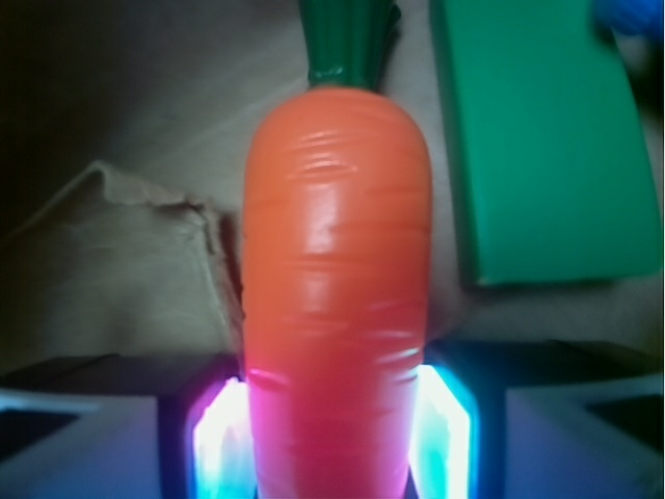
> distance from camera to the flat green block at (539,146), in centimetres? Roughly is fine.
5 centimetres.
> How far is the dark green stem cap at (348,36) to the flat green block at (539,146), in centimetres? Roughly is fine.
4 centimetres.
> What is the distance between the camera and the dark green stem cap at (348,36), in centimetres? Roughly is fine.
6 centimetres.
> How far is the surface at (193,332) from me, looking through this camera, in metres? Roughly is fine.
0.07 metres.
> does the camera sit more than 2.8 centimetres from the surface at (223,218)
Yes.
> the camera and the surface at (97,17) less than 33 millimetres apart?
No.
